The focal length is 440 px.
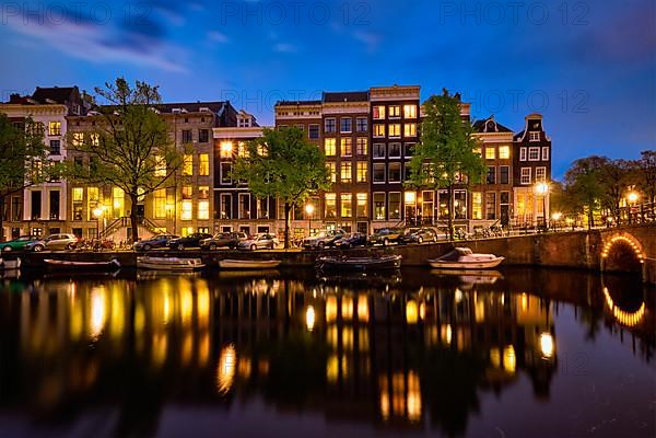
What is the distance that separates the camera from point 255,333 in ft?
59.6

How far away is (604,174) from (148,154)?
202 feet

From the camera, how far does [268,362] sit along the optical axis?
46.4ft

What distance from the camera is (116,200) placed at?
5866 cm

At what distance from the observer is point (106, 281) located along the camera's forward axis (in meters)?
33.8

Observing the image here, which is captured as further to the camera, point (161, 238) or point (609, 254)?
point (161, 238)

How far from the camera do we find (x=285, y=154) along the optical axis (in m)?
43.8

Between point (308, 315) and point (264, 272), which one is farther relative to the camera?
point (264, 272)

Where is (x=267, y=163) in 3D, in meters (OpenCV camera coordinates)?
(-6.00, -5.46, 43.91)

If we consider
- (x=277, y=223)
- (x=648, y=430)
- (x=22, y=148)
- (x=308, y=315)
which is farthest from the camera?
(x=277, y=223)

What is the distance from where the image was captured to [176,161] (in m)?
47.6

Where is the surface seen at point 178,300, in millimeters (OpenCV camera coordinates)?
(-8589, 4688, 25547)

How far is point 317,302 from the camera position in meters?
24.8

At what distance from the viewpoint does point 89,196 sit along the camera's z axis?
58.7 m

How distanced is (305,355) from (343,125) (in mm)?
47525

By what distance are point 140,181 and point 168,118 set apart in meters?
16.8

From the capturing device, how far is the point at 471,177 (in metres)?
42.7

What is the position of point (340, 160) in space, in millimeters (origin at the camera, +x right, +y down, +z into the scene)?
(1674, -7787, 59094)

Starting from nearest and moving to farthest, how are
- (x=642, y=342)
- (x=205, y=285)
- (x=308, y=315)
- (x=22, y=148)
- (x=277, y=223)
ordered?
(x=642, y=342) < (x=308, y=315) < (x=205, y=285) < (x=22, y=148) < (x=277, y=223)

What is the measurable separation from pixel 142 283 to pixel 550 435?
29645 millimetres

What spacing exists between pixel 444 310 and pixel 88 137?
132 feet

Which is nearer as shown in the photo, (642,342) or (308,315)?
(642,342)

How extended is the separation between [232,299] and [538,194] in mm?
46984
